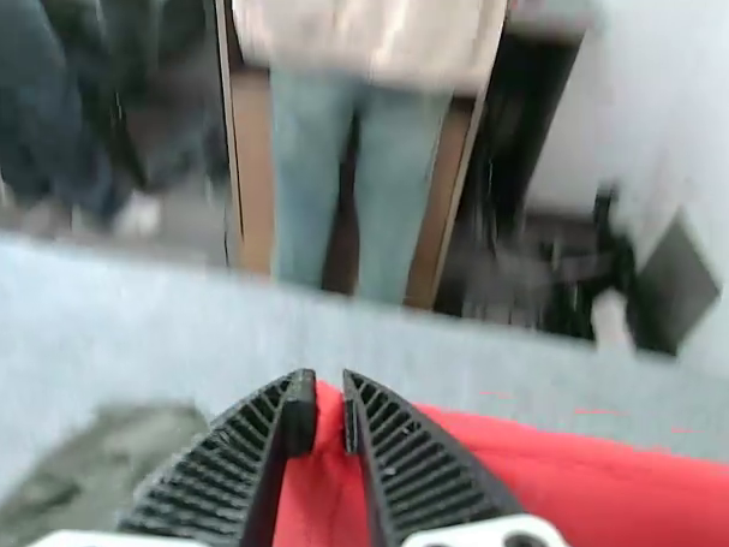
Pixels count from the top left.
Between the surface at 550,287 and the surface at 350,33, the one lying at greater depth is the surface at 550,287.
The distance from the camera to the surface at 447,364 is 0.6 m.
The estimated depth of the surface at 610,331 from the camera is 1.6 m.
